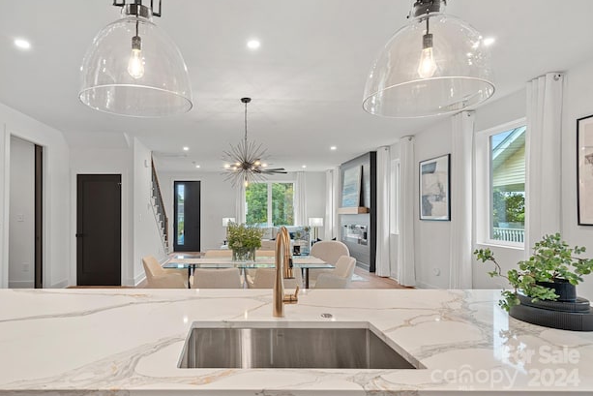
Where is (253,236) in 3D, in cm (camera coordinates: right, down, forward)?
(-49, 44, 427)

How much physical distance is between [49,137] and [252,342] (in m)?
5.67

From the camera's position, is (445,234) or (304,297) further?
(445,234)

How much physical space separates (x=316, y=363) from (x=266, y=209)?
34.9 feet

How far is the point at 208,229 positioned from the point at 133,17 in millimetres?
10830

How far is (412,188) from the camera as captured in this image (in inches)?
247

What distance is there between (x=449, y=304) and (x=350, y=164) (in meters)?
7.80

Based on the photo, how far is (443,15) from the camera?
1188mm

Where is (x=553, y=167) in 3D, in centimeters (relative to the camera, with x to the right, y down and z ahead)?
(227, -27, 332)

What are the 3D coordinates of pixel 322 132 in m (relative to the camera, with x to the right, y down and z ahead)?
(0.42, -1.06, 6.00)

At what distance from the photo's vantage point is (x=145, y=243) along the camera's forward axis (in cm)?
701

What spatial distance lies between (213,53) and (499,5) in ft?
6.57

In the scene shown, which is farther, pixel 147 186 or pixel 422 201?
pixel 147 186

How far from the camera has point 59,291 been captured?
1.74 m

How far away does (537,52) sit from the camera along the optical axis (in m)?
2.96

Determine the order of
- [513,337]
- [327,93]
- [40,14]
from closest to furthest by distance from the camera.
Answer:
[513,337]
[40,14]
[327,93]

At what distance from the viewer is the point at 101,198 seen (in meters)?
6.30

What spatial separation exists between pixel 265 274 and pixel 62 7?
2.46 metres

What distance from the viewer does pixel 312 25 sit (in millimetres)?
2511

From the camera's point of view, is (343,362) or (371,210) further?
(371,210)

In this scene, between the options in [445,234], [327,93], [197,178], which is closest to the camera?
[327,93]

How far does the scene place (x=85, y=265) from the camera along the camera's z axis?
626cm

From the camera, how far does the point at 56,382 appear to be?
847 mm
